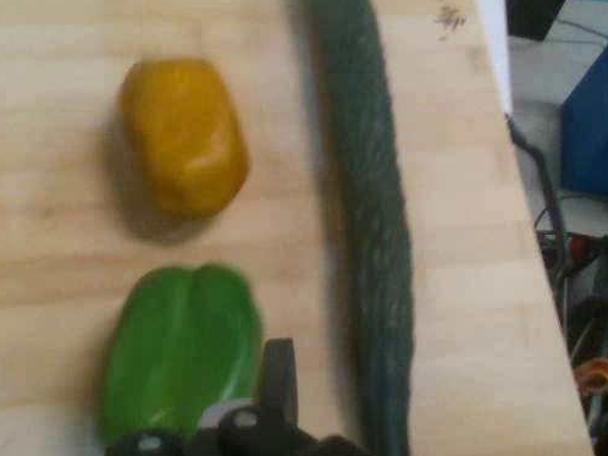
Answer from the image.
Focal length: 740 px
1. What's the camera's distance to the yellow-brown vegetable @ 184,135?
Looks like 35.6 centimeters.
2. How far is the spot at pixel 442,454 from where the picture was taken?
Roughly 36.6 centimeters from the viewpoint.
3. Say which is nearer to the lens: the spot at pixel 413,6 or the spot at pixel 217,394.
That's the spot at pixel 217,394.
4. how far away is the long dark cucumber @ 364,204 from the camera in this shot
Maybe 38.5 centimeters.
5. Could you tell me how far apart the yellow-brown vegetable @ 184,135 and the long dark cucumber @ 364,204 really are?
About 9.9 centimeters, straight-line.
6. Estimate how far from the lens the spot at pixel 420,103 is.
Depth: 44.4 centimeters.
